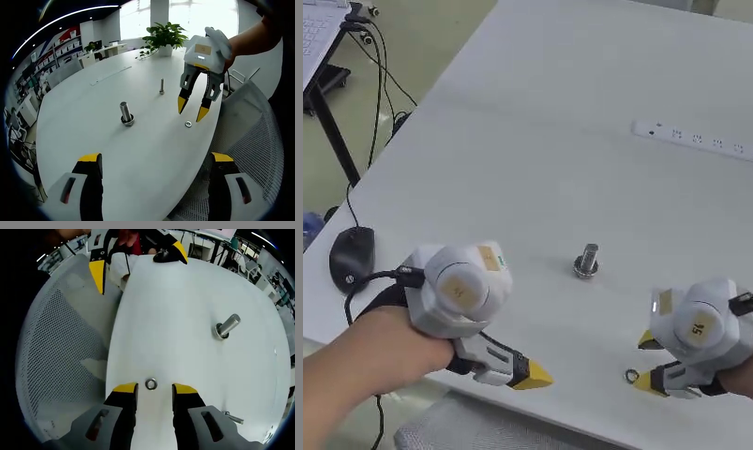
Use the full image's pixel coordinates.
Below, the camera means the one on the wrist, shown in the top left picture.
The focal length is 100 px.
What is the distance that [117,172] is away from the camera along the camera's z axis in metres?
0.162

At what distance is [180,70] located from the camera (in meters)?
0.530

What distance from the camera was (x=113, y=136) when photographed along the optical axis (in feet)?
0.730

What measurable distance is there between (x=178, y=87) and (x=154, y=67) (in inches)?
10.91

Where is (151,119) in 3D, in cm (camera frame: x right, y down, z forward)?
(-0.1, 1.7, 26.5)

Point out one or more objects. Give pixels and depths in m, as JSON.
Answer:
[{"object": "potted plant", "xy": [164, 37], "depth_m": 0.628}, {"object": "thin small bolt", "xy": [161, 90], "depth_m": 0.340}]

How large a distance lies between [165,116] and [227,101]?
252 millimetres

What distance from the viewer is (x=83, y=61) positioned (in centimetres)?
149.1

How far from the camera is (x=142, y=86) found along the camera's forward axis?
390 millimetres

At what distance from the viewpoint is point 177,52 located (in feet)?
3.338

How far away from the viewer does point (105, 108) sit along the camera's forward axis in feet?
0.976

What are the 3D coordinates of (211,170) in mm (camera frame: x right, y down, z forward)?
(58, 56, 70)

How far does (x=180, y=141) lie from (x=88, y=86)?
510 millimetres

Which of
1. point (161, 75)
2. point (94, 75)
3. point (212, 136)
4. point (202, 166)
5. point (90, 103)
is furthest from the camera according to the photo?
point (94, 75)

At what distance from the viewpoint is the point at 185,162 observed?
6.94 inches

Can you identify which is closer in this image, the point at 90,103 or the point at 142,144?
the point at 142,144

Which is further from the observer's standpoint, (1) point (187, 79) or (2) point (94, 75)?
(2) point (94, 75)

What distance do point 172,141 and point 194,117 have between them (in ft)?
0.350
